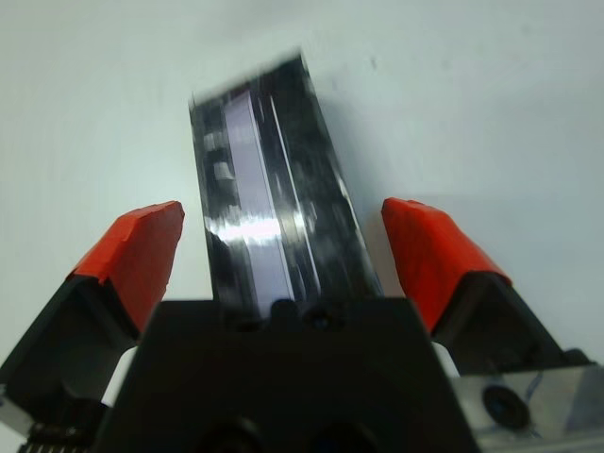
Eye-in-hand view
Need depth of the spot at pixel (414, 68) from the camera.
131 mm
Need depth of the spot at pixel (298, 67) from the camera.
116 mm
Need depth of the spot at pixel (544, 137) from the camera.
112 mm
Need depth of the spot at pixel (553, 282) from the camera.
100 mm
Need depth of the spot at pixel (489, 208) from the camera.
113 mm
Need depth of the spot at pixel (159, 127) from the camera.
162 mm
